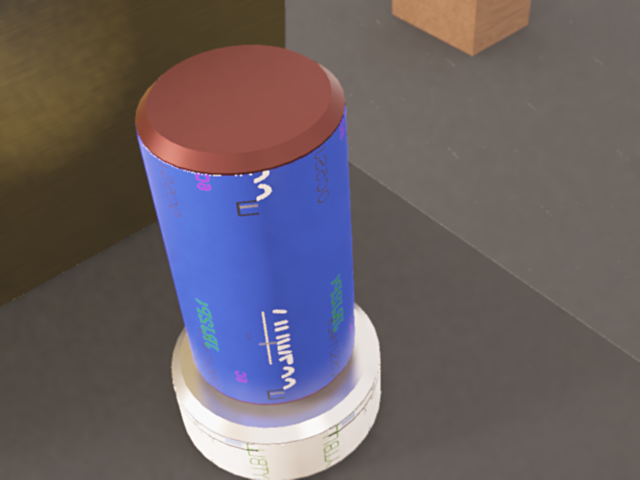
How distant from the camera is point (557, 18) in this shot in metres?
2.335

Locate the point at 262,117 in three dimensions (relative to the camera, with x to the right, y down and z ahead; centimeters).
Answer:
(-1.7, -3.7, 26.5)

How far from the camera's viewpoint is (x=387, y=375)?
0.388m

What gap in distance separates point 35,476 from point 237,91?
190mm

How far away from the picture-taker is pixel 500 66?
219.0 centimetres

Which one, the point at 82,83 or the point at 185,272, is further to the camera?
the point at 82,83

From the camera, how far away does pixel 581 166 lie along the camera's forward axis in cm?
190.0

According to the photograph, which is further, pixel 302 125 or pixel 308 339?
pixel 308 339

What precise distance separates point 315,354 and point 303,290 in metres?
0.036

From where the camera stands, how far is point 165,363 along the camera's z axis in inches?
15.74

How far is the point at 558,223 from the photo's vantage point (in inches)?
70.00

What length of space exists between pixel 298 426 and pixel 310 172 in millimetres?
112

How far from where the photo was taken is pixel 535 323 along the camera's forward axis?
404mm

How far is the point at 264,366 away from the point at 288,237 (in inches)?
2.45

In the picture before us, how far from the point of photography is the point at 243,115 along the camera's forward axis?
267 mm

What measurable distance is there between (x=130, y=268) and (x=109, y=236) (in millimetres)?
20

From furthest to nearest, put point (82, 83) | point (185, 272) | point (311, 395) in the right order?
point (82, 83) > point (311, 395) > point (185, 272)

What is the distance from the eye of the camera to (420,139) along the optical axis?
1999mm

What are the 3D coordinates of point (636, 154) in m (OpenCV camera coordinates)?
(0.689, -0.186, 1.918)

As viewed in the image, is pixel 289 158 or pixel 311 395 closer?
pixel 289 158

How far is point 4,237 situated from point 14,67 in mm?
88

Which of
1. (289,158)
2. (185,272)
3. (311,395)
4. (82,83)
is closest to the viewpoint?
(289,158)

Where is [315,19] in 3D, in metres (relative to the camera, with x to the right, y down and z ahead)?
(-0.012, -0.601, 2.401)
